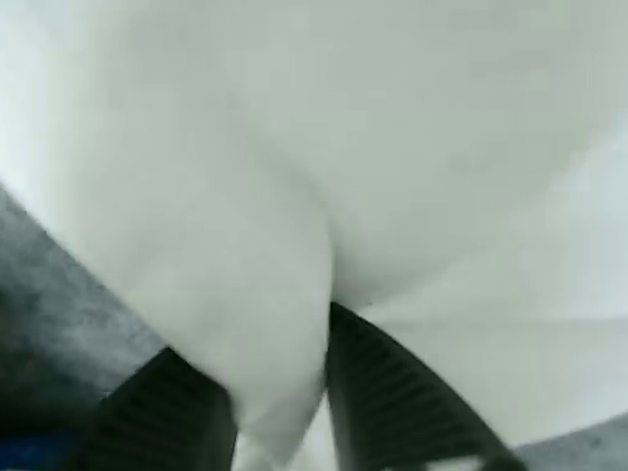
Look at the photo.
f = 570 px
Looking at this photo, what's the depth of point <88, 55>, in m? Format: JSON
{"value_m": 0.074}
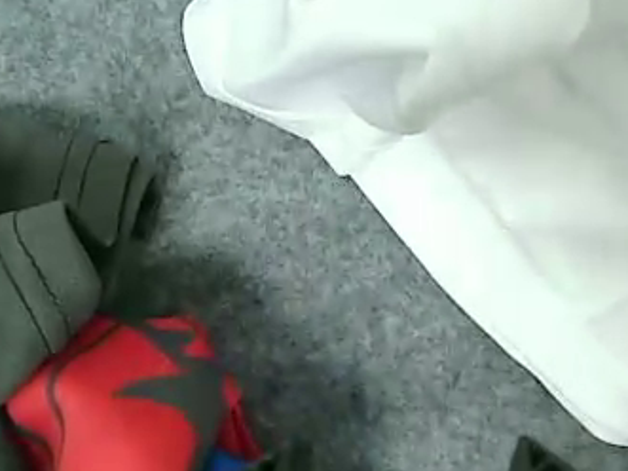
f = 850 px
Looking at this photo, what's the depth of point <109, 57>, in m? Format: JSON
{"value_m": 0.251}
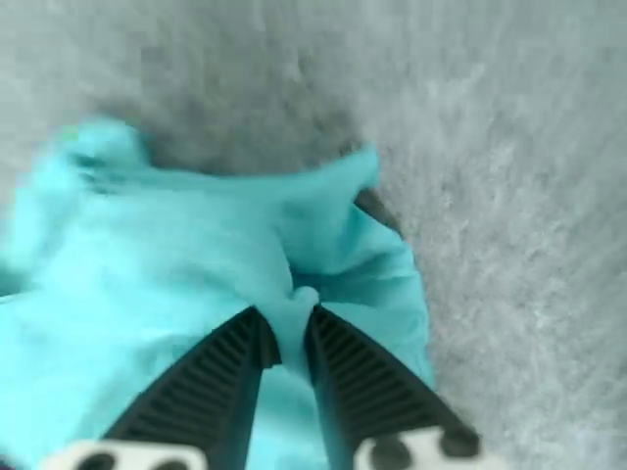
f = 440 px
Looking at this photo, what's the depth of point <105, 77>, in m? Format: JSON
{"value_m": 0.169}
